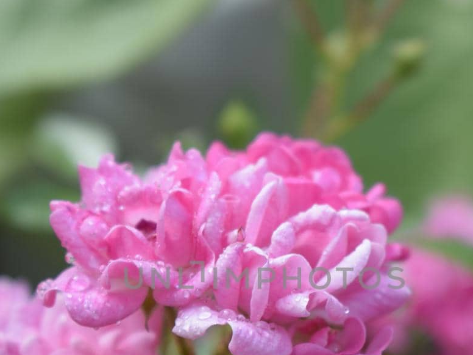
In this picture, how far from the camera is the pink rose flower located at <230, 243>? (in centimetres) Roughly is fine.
About 15 centimetres.

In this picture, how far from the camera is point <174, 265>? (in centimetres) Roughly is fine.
About 15 centimetres.

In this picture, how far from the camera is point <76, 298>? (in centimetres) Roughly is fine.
About 15 centimetres.

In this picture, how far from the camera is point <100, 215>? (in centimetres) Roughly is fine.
About 15 centimetres.

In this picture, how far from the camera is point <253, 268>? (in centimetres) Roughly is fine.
About 15 centimetres.

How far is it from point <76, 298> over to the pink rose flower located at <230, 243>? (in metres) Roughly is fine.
About 0.02 metres.

